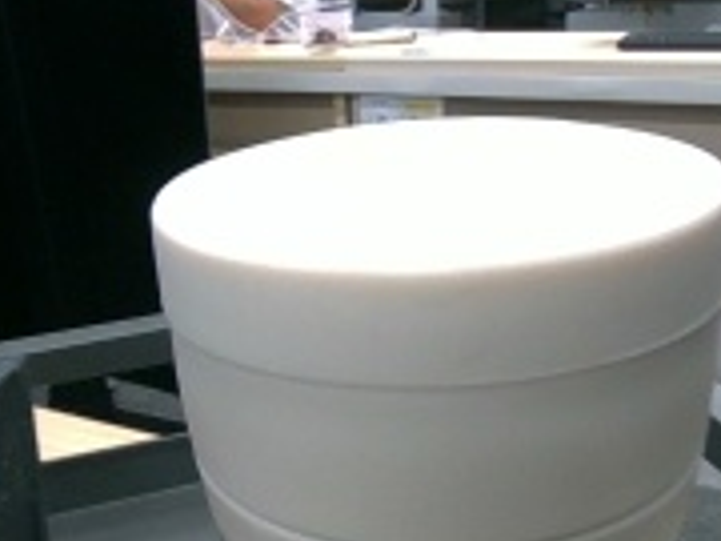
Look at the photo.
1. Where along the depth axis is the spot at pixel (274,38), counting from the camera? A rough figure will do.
The camera is 2.2 m from the spot at pixel (274,38).
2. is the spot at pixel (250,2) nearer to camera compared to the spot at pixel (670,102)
Nope.
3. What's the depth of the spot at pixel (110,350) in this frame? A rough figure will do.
Its depth is about 0.3 m.
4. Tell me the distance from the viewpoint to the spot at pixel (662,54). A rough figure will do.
Depth: 1.7 m.
